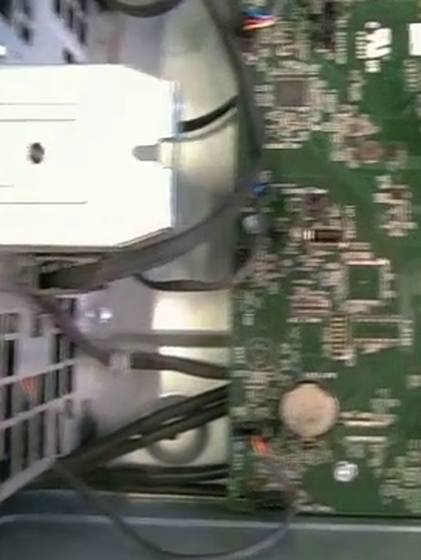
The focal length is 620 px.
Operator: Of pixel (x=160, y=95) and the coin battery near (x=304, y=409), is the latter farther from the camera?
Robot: yes
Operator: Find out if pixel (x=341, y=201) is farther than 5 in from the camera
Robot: yes
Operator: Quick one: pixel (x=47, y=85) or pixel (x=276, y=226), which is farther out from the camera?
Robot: pixel (x=276, y=226)
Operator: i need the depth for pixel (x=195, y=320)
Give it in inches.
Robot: 10.1 in
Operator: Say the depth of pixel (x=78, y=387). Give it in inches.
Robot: 10.0 in
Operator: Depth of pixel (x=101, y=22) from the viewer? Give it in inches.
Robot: 10.5 in
